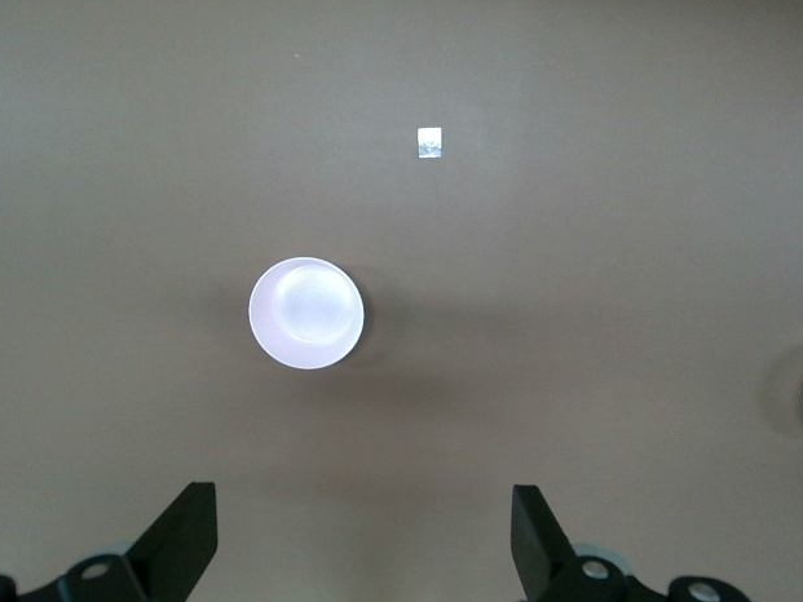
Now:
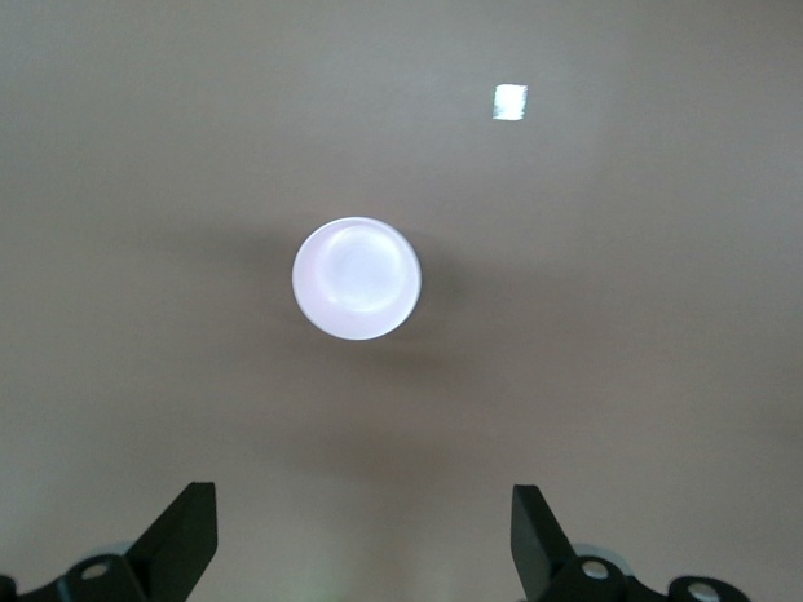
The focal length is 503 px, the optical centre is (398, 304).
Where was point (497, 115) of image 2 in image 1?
[420, 155]
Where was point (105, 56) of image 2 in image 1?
[71, 138]
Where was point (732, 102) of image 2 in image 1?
[628, 123]
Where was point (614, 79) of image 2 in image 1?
[520, 113]
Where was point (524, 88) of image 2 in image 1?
[441, 129]
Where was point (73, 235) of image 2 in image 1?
[52, 297]
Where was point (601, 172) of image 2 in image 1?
[521, 195]
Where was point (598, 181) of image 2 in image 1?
[519, 204]
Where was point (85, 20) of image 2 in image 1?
[53, 109]
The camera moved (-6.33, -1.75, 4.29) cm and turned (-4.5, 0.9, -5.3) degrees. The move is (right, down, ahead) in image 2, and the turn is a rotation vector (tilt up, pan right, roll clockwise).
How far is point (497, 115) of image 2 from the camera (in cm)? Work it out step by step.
In image 1: (420, 155)
Lens distortion: small
Without the rotation = (420, 155) rotated by (4.5, -0.9, 5.3) degrees = (428, 114)
Parallax in x = 428 - 497 = -69 px
Pixels from centre = 428 - 398 = 30 px
Depth = (focal length * move right - pixels from centre * move ahead) / parallax = (503 * (-6.33) - 30 * 4.29) / (-69) = (-3183.99 - 128.7) / (-69) = -3312.69 / (-69) = 48.0 cm
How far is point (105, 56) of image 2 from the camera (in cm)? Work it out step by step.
In image 1: (71, 138)
Lens distortion: small
Without the rotation = (71, 138) rotated by (4.5, -0.9, 5.3) degrees = (68, 59)
Parallax in x = 68 - 105 = -37 px
Pixels from centre = 68 - 398 = -330 px
Depth = (focal length * move right - pixels from centre * move ahead) / parallax = (503 * (-6.33) - (-330) * 4.29) / (-37) = (-3183.99 - (-1415.7)) / (-37) = -1768.29 / (-37) = 47.8 cm
